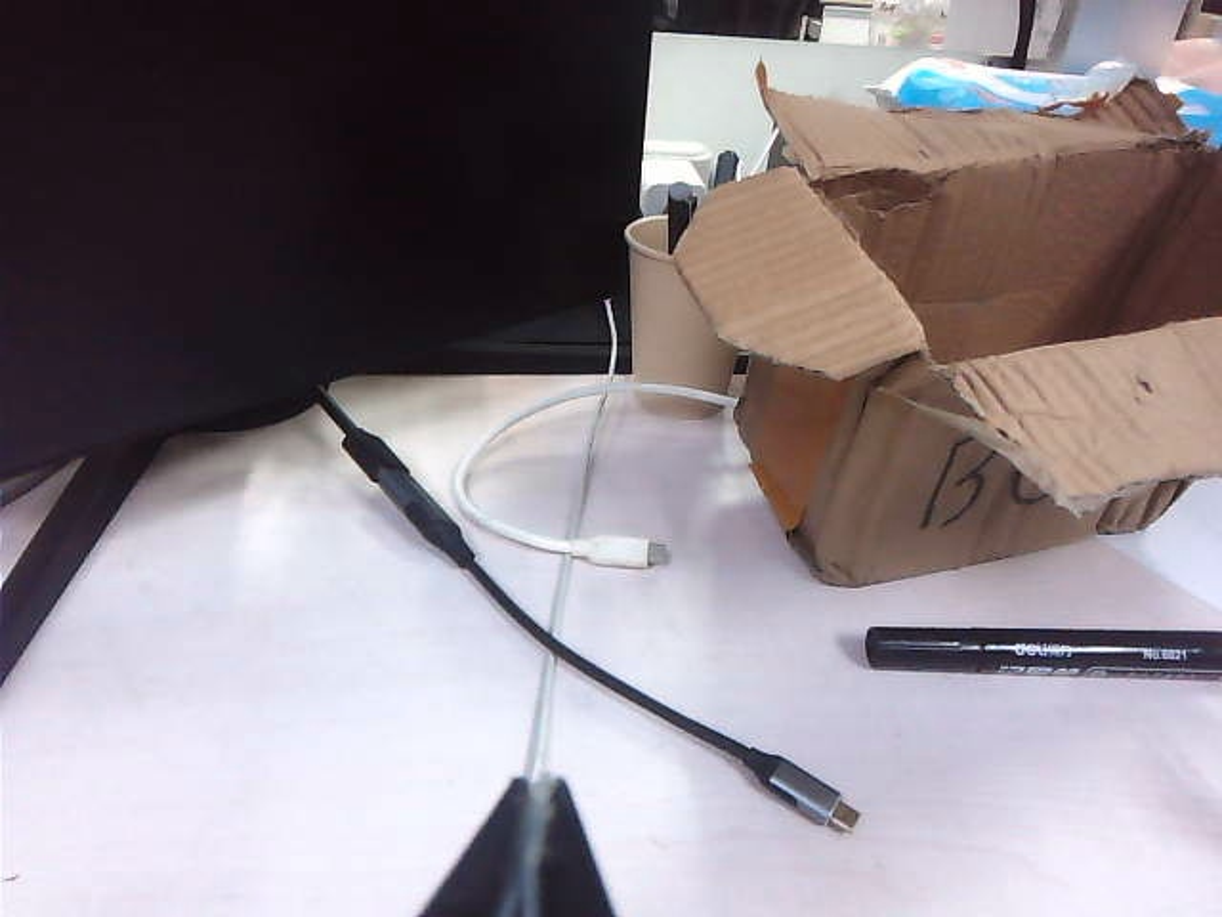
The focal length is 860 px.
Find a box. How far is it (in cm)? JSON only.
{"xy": [969, 297], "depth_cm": 39.0}
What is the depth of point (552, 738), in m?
0.285
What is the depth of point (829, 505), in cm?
33.5
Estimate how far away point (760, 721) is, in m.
0.297
